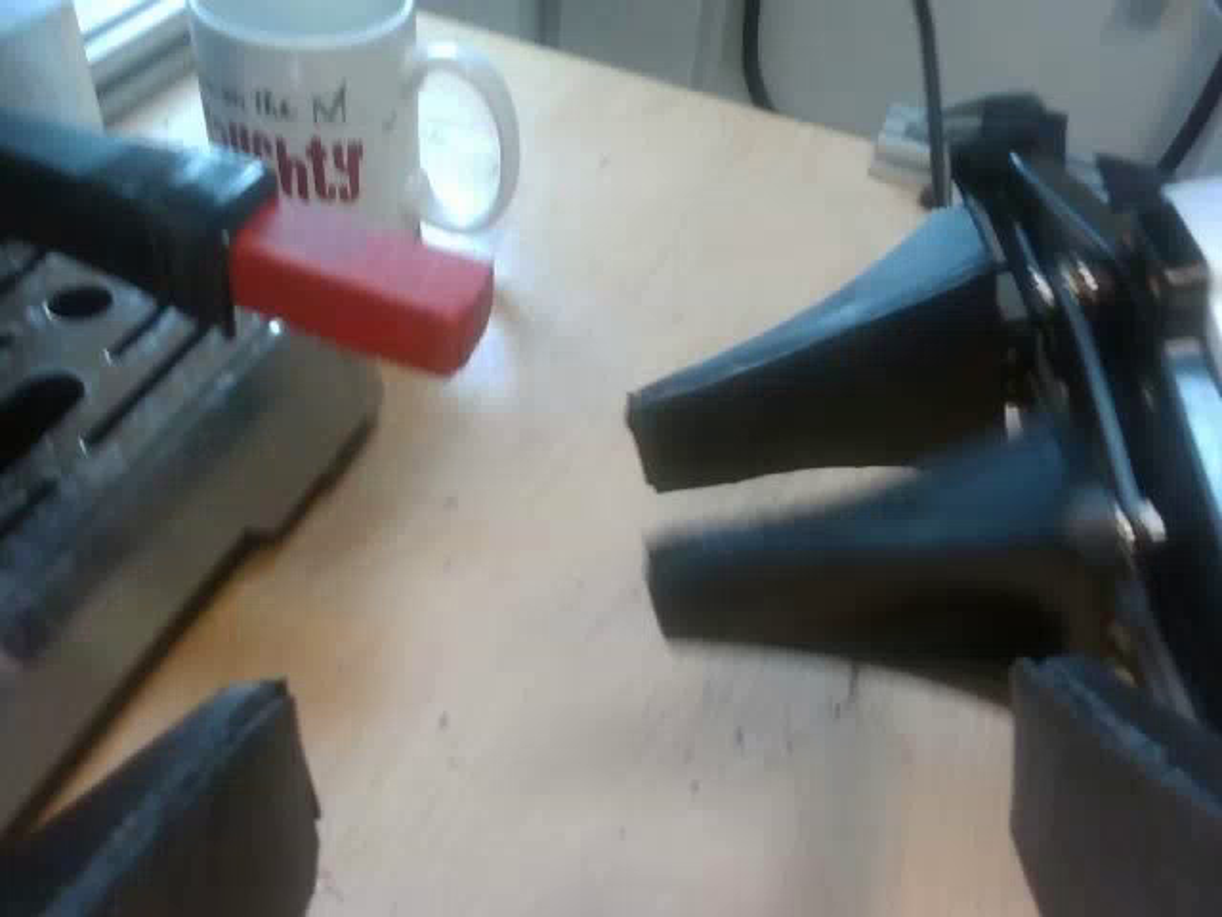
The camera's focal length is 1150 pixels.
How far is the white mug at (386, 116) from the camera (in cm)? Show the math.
Real span ~ 11.3 cm
Edge pixels: (205, 116), (514, 116)
Span in the image = 514 - 205 = 309 px
Depth = focal length * real span / span in the image = 1150 * 11.3 / 309 = 42.1 cm
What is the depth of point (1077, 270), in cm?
19.0
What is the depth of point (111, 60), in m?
0.518
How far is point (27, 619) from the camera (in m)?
0.272
